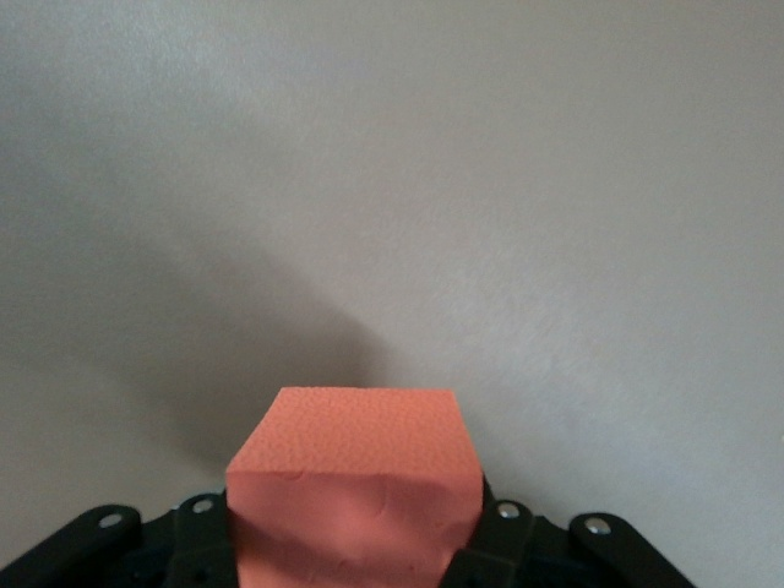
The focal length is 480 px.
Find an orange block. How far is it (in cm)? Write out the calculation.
Position in the image: (355, 484)
Endpoints: (227, 488), (482, 488)
Size in pixels = 482 - 227 = 255 px
Actual size: about 5.7 cm
Depth = focal length * actual size / size in pixels = 480 * 5.7 / 255 = 10.7 cm
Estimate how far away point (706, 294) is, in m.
0.221
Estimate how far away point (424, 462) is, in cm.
11.1
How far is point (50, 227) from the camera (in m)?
0.182
